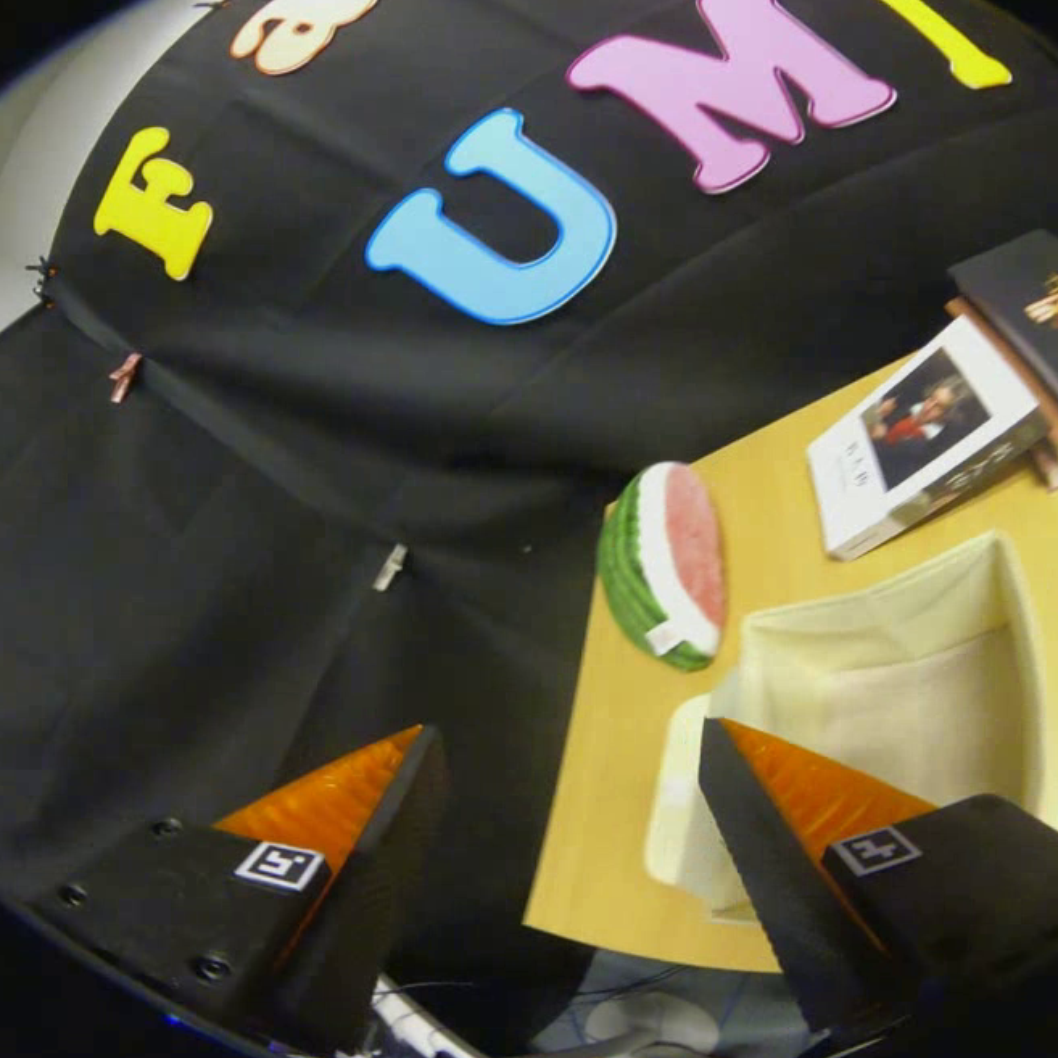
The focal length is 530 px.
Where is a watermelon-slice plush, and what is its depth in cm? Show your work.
Location: (661, 537)
Opposite edges: (599, 573), (721, 562)
Span in pixels = √((721 - 599)² + (573 - 562)²) = 122 px
True span ≈ 14.8 cm
Depth = focal length × true span / span in pixels = 530 × 14.8 / 122 = 64.3 cm
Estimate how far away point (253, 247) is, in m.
0.611
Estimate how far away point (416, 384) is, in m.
0.823
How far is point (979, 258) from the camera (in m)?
0.418
